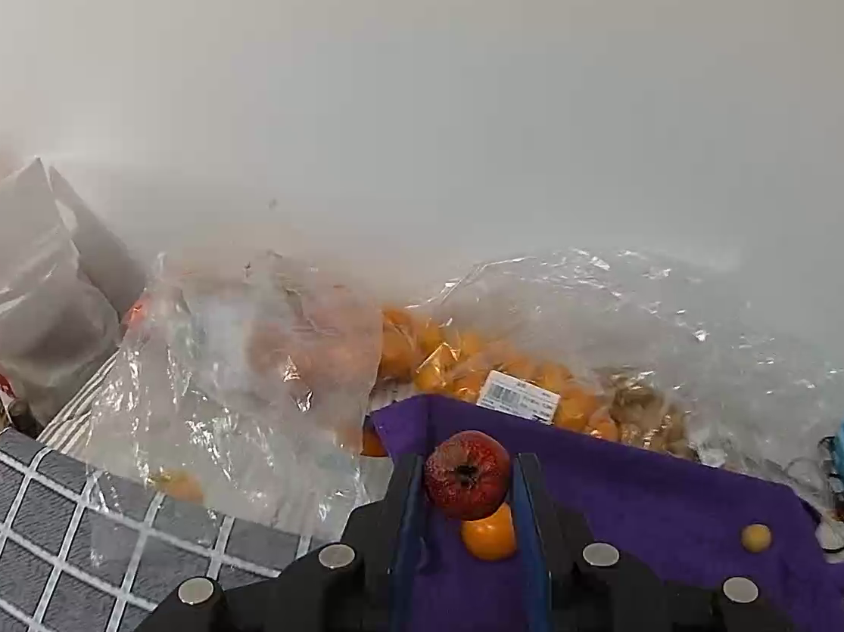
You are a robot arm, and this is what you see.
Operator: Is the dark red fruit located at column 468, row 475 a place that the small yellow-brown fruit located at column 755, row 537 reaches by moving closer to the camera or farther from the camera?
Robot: Closer
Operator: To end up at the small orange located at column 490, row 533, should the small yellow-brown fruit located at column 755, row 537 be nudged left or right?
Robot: Left
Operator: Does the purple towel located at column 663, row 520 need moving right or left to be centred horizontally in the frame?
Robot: Left
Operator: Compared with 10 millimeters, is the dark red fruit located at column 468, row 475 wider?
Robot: Yes
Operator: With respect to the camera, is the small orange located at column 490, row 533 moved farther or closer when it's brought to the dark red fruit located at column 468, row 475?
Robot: Closer
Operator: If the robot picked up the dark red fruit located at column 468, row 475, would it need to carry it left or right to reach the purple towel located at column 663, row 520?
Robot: Right
